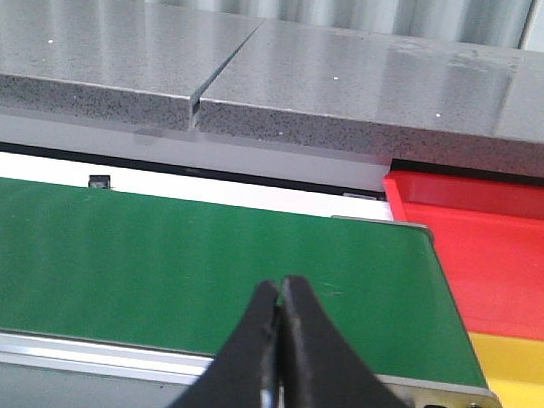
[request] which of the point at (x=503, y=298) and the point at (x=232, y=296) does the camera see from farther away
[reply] the point at (x=503, y=298)
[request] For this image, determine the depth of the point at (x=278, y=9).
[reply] 103.3cm
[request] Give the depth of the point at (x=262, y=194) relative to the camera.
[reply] 55.6cm
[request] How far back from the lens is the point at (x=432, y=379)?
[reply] 25.1cm
